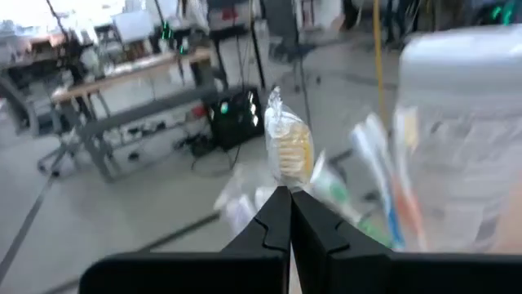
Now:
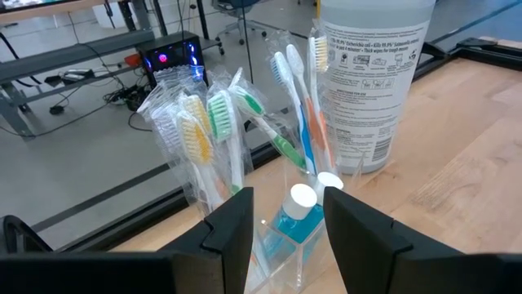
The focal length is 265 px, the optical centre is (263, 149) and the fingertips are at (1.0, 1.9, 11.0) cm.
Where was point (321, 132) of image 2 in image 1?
[413, 214]
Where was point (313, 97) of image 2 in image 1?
[402, 176]
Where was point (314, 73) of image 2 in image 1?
[402, 149]
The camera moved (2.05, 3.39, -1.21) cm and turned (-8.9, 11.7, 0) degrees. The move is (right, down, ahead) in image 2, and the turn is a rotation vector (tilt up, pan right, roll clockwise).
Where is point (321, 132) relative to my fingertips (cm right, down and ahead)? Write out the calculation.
Same point in image 1: (413, 214)
Lens distortion: small
Corrected for the turn = (413, 214) rotated by (8.9, -11.7, 0) degrees = (346, 168)
Parallax in y = 168 - 132 = 36 px
Pixels from centre = 168 - 149 = 19 px
Depth = (focal length × move down - pixels from centre × move ahead) / parallax = (265 × 3.39 - 19 × (-1.21)) / 36 = (898.35 - (-22.99)) / 36 = 921.34 / 36 = 25.6 cm
Right of the camera = (x - centre x) × depth / focal length = (321 - 263) × 25.6 / 265 = 5.6 cm
Down from the camera = (y - centre y) × depth / focal length = (132 - 149) × 25.6 / 265 = -1.6 cm
From the fingertips = (right, down, depth) - fingertips = (5.6, -1.6, 25.6) - (1.0, 1.9, 11.0) = (4.6, -3.5, 14.6) cm
Between the fingers? no
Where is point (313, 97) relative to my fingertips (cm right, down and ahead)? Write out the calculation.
Same point in image 1: (402, 176)
Lens distortion: small
Corrected for the turn = (402, 176) rotated by (8.9, -11.7, 0) degrees = (338, 134)
Parallax in y = 134 - 97 = 37 px
Pixels from centre = 134 - 149 = -15 px
Depth = (focal length × move down - pixels from centre × move ahead) / parallax = (265 × 3.39 - (-15) × (-1.21)) / 37 = (898.35 - 18.15) / 37 = 880.2 / 37 = 23.8 cm
Right of the camera = (x - centre x) × depth / focal length = (313 - 263) × 23.8 / 265 = 4.5 cm
Down from the camera = (y - centre y) × depth / focal length = (97 - 149) × 23.8 / 265 = -4.7 cm
From the fingertips = (right, down, depth) - fingertips = (4.5, -4.7, 23.8) - (1.0, 1.9, 11.0) = (3.5, -6.6, 12.8) cm
Between the fingers? no
